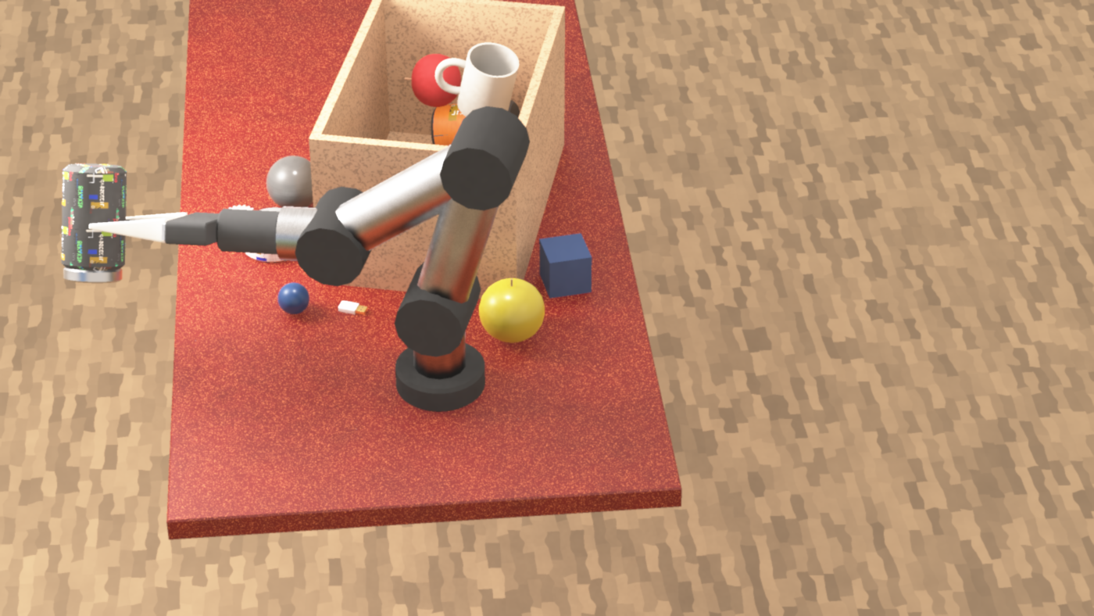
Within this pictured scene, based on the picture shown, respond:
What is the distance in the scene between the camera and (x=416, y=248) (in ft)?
9.94

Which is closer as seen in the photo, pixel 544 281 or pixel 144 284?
pixel 544 281

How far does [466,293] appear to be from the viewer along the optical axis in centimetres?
280.8

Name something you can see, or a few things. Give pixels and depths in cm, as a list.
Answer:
- jar [85, 208]: 284.6 cm
- plug [352, 308]: 303.2 cm

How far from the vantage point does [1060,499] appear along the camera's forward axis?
396.7 cm

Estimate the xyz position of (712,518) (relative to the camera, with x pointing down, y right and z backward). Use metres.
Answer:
(0.346, 0.272, -3.929)

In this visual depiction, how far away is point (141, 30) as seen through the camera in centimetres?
521.2

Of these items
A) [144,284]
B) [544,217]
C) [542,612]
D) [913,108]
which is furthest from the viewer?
[913,108]

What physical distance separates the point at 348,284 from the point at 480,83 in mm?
314

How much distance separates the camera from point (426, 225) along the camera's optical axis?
3.01 metres

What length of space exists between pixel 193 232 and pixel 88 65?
2.40 m

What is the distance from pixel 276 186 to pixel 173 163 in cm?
165.6

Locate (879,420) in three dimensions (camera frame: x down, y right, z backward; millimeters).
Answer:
(195, 575, -4133)

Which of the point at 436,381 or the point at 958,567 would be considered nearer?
the point at 436,381

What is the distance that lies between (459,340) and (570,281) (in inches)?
11.30

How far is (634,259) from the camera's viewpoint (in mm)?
4521

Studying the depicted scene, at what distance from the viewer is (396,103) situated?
3347mm

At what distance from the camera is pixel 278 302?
9.914 feet
